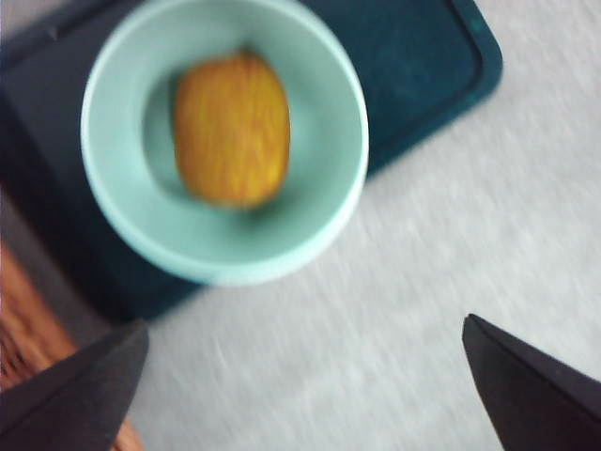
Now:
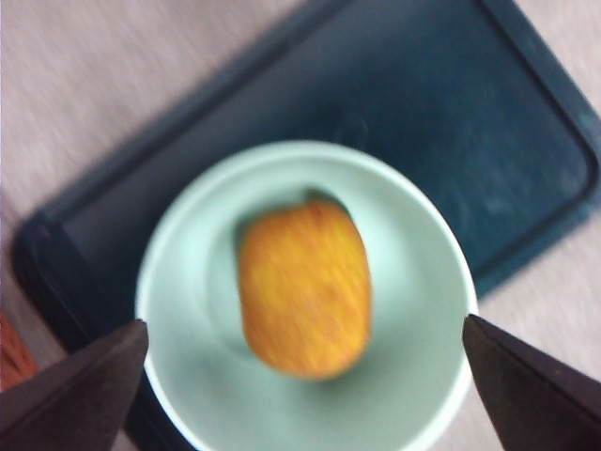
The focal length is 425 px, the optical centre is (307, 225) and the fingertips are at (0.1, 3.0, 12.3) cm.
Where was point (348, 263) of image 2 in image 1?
[271, 105]
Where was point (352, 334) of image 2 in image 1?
[271, 167]
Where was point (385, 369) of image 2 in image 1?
[294, 204]
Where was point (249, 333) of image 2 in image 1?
[181, 161]
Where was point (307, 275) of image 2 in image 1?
[233, 110]
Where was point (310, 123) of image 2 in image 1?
out of view
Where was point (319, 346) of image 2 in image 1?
[241, 174]
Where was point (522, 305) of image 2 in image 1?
[415, 178]
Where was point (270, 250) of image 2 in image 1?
[203, 84]
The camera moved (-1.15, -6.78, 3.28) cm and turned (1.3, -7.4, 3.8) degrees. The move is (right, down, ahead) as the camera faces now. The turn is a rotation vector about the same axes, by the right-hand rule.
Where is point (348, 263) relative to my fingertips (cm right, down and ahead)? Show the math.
In image 1: (271, 105)
Lens distortion: small
Corrected for the turn = (271, 105) rotated by (-1.3, 7.4, -3.8) degrees = (319, 117)
Shift in y = 117 - 263 = -146 px
Pixels from centre = 117 - 225 = -108 px
Depth = (focal length * move down - pixels from centre * move ahead) / shift = (425 * (-6.78) - (-108) * 3.28) / (-146) = (-2881.5 - (-354.24)) / (-146) = -2527.26 / (-146) = 17.3 cm
Right of the camera = (x - centre x) * depth / focal length = (348 - 307) * 17.3 / 425 = 1.7 cm
Down from the camera = (y - centre y) * depth / focal length = (263 - 225) * 17.3 / 425 = 1.5 cm
Offset = (right, down, depth) - fingertips = (1.7, 1.5, 17.3) - (0.1, 3.0, 12.3) = (1.6, -1.5, 5.0) cm
Between the fingers? no
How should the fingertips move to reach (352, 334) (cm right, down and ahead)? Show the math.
In image 1: (271, 167)
Lens distortion: small
Corrected for the turn = (271, 167) rotated by (-1.3, 7.4, -3.8) degrees = (323, 178)
Shift in y = 178 - 334 = -156 px
Pixels from centre = 178 - 225 = -47 px
Depth = (focal length * move down - pixels from centre * move ahead) / shift = (425 * (-6.78) - (-47) * 3.28) / (-156) = (-2881.5 - (-154.16)) / (-156) = -2727.34 / (-156) = 17.5 cm
Right of the camera = (x - centre x) * depth / focal length = (352 - 307) * 17.5 / 425 = 1.9 cm
Down from the camera = (y - centre y) * depth / focal length = (334 - 225) * 17.5 / 425 = 4.5 cm
Offset = (right, down, depth) - fingertips = (1.9, 4.5, 17.5) - (0.1, 3.0, 12.3) = (1.8, 1.5, 5.2) cm
Between the fingers? no
